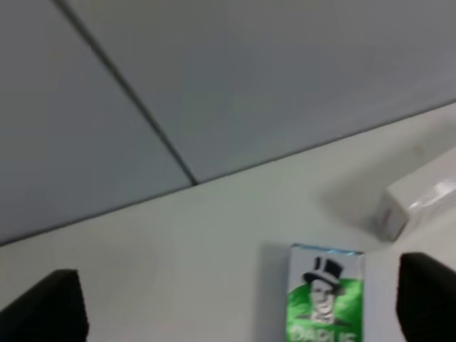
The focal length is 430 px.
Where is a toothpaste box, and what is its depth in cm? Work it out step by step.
Position in the image: (325, 276)
Edge pixels: (288, 293), (362, 295)
Apparent size = √((362 - 288)² + (295 - 293)²) = 74 px
Physical size ≈ 4.8 cm
Depth = focal length · physical size / apparent size = 430 · 4.8 / 74 = 27.9 cm
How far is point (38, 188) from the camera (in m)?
0.34
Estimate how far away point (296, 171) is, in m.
0.37
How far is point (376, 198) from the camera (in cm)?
36.3
